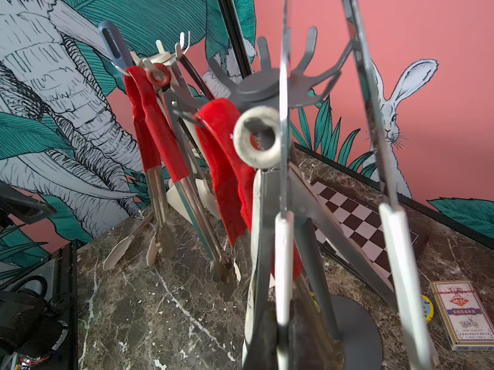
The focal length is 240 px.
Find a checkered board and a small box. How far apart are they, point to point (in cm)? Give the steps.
Checkered board: at (357, 217), depth ≈ 51.1 cm
Small box: at (472, 334), depth ≈ 33.8 cm
Offset in the image plane ≈ 16.9 cm
Depth offset = 51.1 − 33.8 = 17.3 cm
Total distance = √(offset in the image plane² + depth offset²) = √(16.9² + 17.3²) = 24.2 cm
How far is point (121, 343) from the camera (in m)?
0.470
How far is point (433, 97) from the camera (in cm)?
42.7
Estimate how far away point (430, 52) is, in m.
0.394
